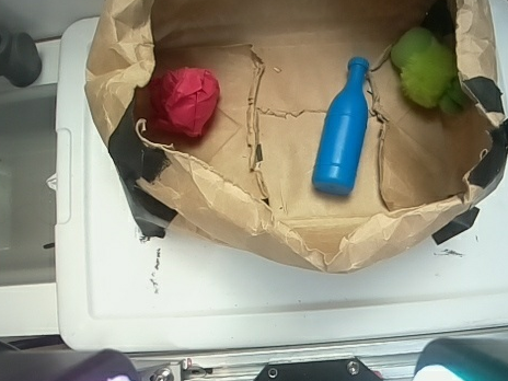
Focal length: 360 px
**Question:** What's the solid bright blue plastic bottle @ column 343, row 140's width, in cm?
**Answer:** Approximately 3.2 centimeters.

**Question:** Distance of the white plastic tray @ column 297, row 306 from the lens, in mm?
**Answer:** Approximately 288 millimeters.

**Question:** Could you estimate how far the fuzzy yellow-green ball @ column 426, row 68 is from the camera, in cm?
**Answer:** Approximately 26.2 centimeters.

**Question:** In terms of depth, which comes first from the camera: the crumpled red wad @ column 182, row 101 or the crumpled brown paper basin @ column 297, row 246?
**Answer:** The crumpled brown paper basin.

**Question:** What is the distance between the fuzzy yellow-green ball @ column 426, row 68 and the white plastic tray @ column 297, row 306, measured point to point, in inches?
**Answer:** Approximately 8.1 inches.

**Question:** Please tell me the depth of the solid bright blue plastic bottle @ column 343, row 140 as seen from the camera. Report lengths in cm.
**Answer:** Approximately 27.1 centimeters.

